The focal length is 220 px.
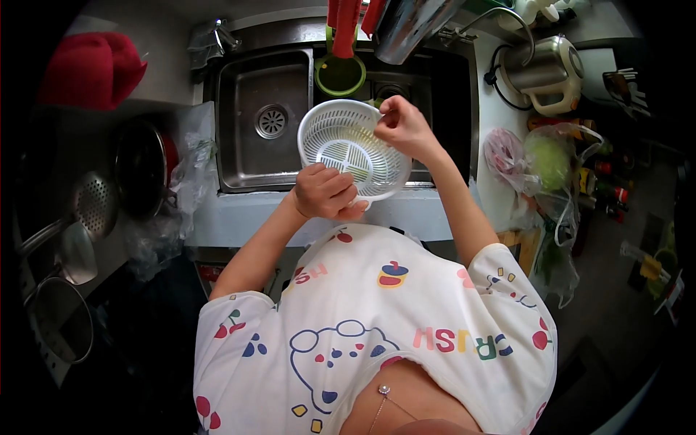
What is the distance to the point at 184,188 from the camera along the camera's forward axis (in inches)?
15.76

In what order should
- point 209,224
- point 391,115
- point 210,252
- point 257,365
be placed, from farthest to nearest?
point 210,252 > point 209,224 > point 391,115 > point 257,365

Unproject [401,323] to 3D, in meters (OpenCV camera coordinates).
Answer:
(0.055, 0.123, 0.233)

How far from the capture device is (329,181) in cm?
29.1

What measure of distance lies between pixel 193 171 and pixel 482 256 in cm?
58.9

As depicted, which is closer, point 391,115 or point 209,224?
point 391,115

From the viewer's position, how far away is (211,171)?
0.448 m

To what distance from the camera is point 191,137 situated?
386mm

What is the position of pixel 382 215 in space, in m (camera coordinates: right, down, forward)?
(0.066, -0.003, 0.511)

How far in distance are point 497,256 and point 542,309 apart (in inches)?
4.85

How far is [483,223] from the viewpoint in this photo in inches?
13.27

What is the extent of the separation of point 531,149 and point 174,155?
89.6cm

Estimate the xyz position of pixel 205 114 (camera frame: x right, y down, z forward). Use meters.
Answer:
(-0.365, -0.252, 0.417)

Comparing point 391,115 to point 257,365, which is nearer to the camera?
point 257,365

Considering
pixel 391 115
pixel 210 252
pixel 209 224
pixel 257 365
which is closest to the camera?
pixel 257 365

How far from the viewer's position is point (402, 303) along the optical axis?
10.01 inches

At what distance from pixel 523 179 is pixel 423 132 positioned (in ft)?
0.834

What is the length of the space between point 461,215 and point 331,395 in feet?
1.054

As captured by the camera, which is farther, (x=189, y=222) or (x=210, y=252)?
(x=210, y=252)

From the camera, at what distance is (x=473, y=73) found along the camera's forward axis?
0.421 meters

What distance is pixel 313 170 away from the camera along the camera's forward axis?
31.0 cm

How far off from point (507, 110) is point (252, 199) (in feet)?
2.317

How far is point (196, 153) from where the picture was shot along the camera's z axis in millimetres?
392
